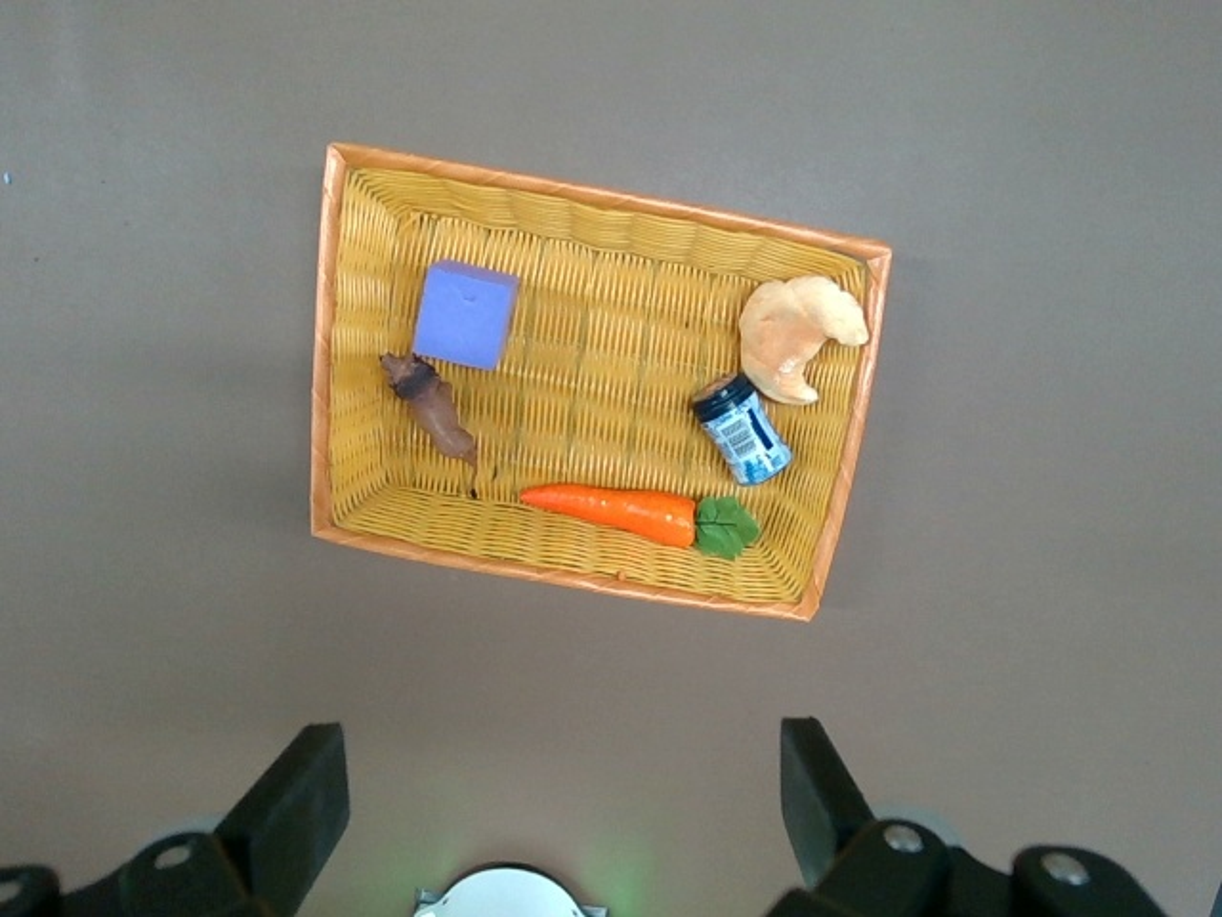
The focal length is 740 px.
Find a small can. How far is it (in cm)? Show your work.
Location: (728, 409)
Edge pixels: (713, 382), (770, 477)
Span in pixels = √((770 − 713)² + (477 − 382)²) = 111 px
Real span ≈ 8.2 cm
Depth = focal length × real span / span in pixels = 740 × 8.2 / 111 = 54.7 cm
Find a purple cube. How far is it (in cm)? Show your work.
Location: (468, 300)
Edge pixels: (454, 361), (475, 265)
Span in pixels = √((475 − 454)² + (361 − 265)²) = 98 px
Real span ≈ 6.8 cm
Depth = focal length × real span / span in pixels = 740 × 6.8 / 98 = 51.3 cm
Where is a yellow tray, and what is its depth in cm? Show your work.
Location: (634, 291)
Edge pixels: (316, 340), (861, 436)
Span in pixels = √((861 − 316)² + (436 − 340)²) = 553 px
Real span ≈ 39.2 cm
Depth = focal length × real span / span in pixels = 740 × 39.2 / 553 = 52.5 cm
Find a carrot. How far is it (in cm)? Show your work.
Location: (663, 516)
Edge pixels: (525, 490), (693, 524)
Span in pixels = √((693 − 525)² + (524 − 490)²) = 171 px
Real span ≈ 13.7 cm
Depth = focal length × real span / span in pixels = 740 × 13.7 / 171 = 59.3 cm
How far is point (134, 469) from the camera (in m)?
0.59
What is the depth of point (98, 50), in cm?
52.9
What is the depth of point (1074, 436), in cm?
59.0
